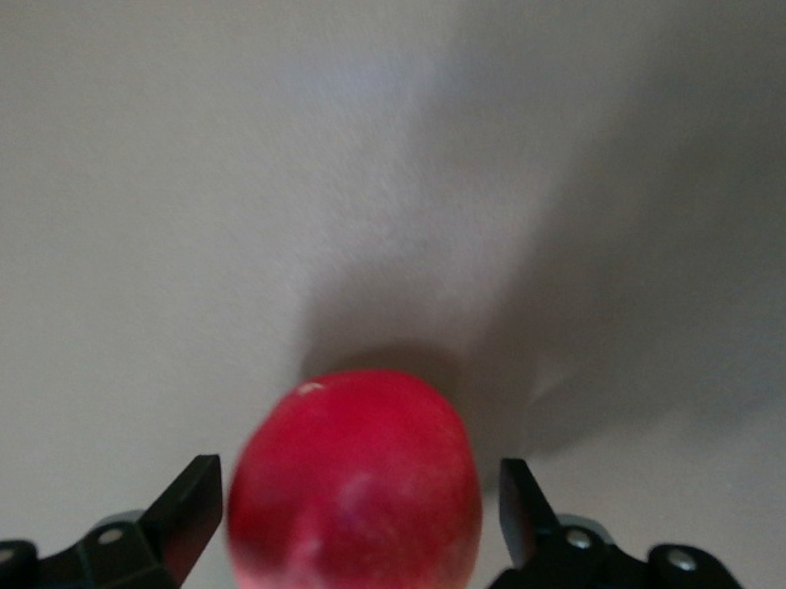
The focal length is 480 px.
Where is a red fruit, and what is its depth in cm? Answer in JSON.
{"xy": [356, 493], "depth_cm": 11.5}
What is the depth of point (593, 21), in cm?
13.0
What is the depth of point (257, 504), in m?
0.120
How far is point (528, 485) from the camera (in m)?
0.129
